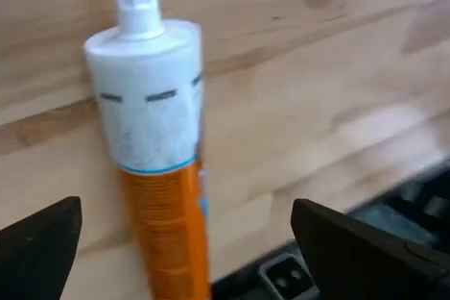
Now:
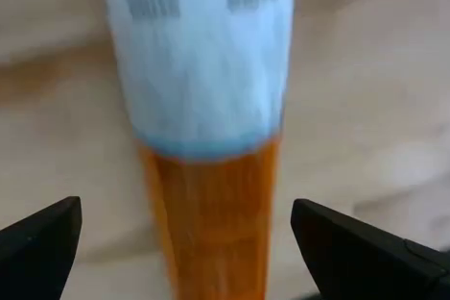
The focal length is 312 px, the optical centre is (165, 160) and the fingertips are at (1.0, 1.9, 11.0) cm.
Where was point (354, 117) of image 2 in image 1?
[269, 132]
